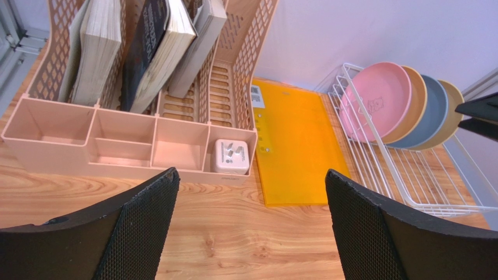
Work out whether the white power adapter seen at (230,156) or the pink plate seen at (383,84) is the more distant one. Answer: The pink plate
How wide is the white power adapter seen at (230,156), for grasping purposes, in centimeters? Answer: 6.0 cm
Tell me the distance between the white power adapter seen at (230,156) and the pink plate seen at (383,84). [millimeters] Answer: 441 mm
